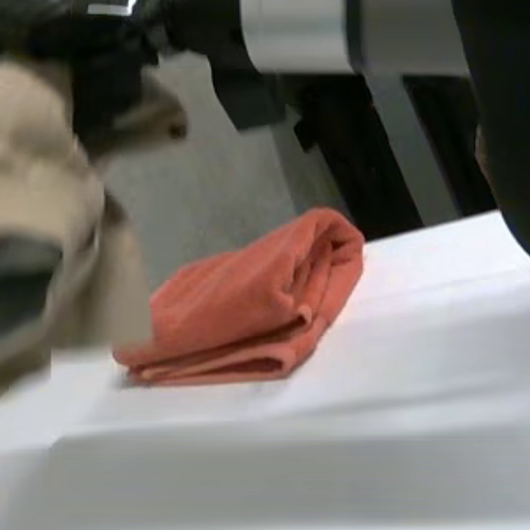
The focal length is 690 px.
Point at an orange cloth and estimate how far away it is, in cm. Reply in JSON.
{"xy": [249, 300], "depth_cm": 58.8}
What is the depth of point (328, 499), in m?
0.418
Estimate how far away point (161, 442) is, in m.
0.564
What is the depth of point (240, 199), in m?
1.503
